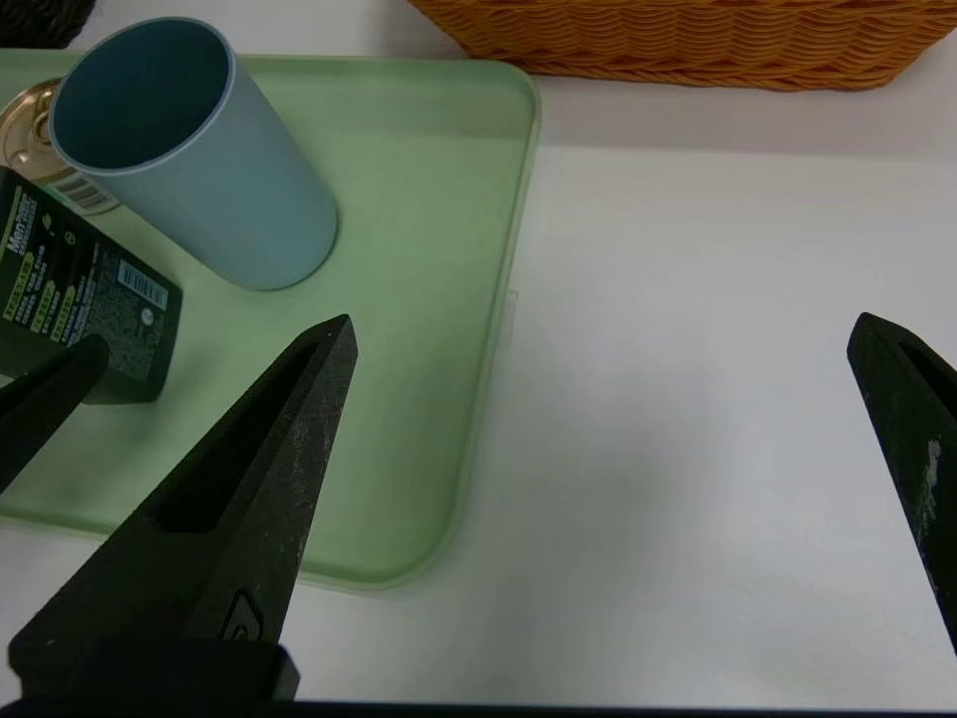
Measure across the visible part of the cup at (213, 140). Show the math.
Real size: about 6.7 cm
Edges: (152, 223), (255, 85)
Size in pixels = sqrt((255 - 152)^2 + (223 - 85)^2) = 172 px
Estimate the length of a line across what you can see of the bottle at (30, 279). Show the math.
Real size: about 7.1 cm
Edges: (0, 372), (57, 200)
Size in pixels = sqrt((57 - 0)^2 + (372 - 200)^2) = 181 px
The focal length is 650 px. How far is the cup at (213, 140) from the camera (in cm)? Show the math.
Depth = focal length * real size / size in pixels = 650 * 6.7 / 172 = 25.3 cm
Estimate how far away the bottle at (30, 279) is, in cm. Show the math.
Depth = focal length * real size / size in pixels = 650 * 7.1 / 181 = 25.5 cm
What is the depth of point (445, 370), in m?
0.29
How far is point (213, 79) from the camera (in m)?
0.27
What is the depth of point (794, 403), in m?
0.27
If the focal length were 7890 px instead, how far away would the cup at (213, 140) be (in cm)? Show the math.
Depth = focal length * real size / size in pixels = 7890 * 6.7 / 172 = 307.3 cm
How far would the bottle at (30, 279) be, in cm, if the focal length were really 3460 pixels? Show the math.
Depth = focal length * real size / size in pixels = 3460 * 7.1 / 181 = 135.7 cm
